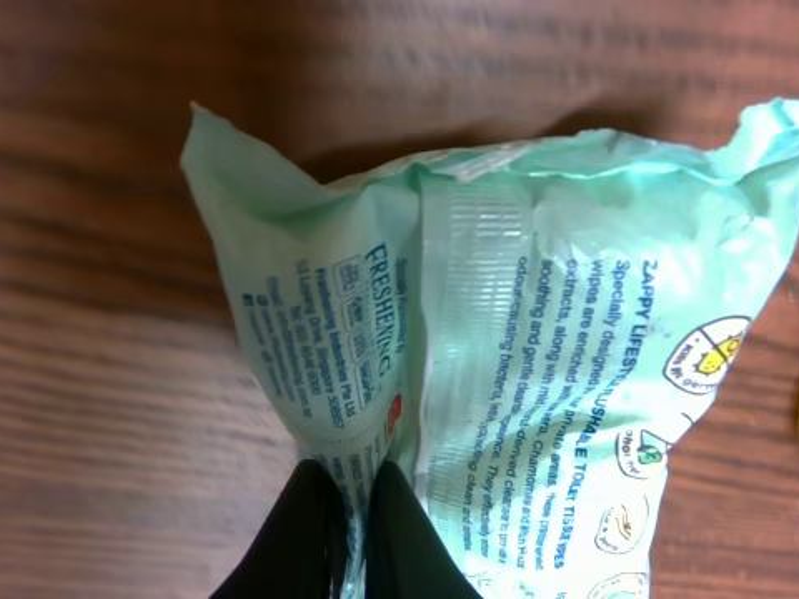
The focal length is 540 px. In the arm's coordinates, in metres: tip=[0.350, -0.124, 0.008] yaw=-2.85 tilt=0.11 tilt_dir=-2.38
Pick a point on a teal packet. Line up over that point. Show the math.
Teal packet: at (498, 297)
Where the gripper would land: (330, 433)
Offset right in the image ≈ 0.026 m
Offset up in the image ≈ 0.035 m
Image right, in the arm's axes = (cos(yaw), sin(yaw)) = (cos(-2.85), sin(-2.85)) = (-0.958, -0.287)
Image up, in the arm's axes = (-sin(yaw), cos(yaw)) = (0.287, -0.958)
Move = offset right · image right + offset up · image up = 0.026 · (-0.958, -0.287) + 0.035 · (0.287, -0.958) = (-0.015, -0.041) m
Goal = tip + move = (0.350, -0.124) + (-0.015, -0.041) = (0.335, -0.165) m
Distance to move = √((-0.015)² + (-0.041)²) = 0.044 m
Lined up to begin with (within 0.02 m)? 0.044 ≥ 0.02, so no
